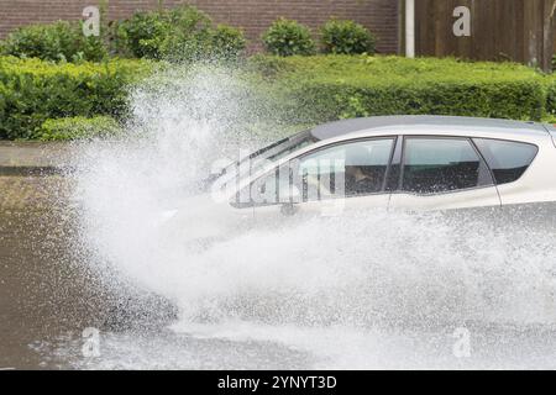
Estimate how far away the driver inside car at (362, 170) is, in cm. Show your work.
Endpoints: (365, 147), (365, 194)
Real size ≈ 35.3 cm
Size in the image = 194 − 147 = 47 px
Focal length ≈ 1180 px
Distance from the camera = focal length × real size / size in the image = 1180 × 35.3 / 47 = 886.3 cm
